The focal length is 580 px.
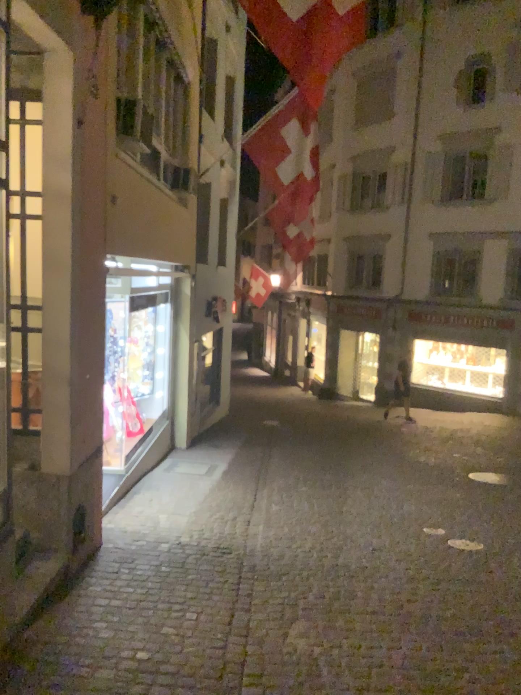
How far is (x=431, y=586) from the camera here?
4098 millimetres

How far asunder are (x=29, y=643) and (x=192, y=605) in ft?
3.26

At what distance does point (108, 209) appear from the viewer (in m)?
4.54

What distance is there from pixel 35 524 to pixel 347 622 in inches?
80.0

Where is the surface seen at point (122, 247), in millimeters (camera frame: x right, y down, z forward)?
(-1155, -780, 4895)

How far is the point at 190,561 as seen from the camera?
4379mm

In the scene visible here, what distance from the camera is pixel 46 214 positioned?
3783 mm

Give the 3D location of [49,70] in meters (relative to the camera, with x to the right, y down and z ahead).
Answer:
(-1.32, -1.69, 3.65)

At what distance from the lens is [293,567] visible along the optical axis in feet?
14.3

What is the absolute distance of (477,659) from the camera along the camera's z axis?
10.4 feet

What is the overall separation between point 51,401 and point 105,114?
2087 millimetres

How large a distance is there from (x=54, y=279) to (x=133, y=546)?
87.1 inches

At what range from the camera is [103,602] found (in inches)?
143

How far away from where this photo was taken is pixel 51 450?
3904 mm

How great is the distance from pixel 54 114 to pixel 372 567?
3.88 metres

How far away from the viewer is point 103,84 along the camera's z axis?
4121mm

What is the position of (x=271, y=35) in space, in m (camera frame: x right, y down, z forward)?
(0.08, -2.09, 4.00)

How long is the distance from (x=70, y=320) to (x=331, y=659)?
262 centimetres
